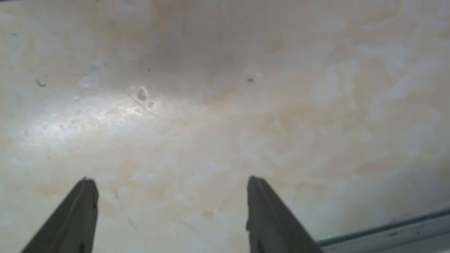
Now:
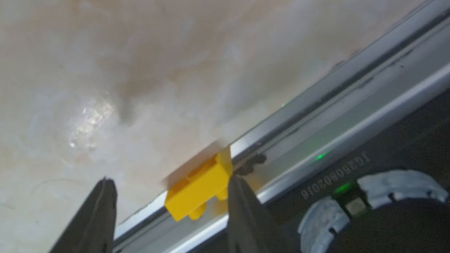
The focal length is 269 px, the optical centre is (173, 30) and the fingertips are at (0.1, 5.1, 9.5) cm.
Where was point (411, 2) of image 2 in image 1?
[449, 201]
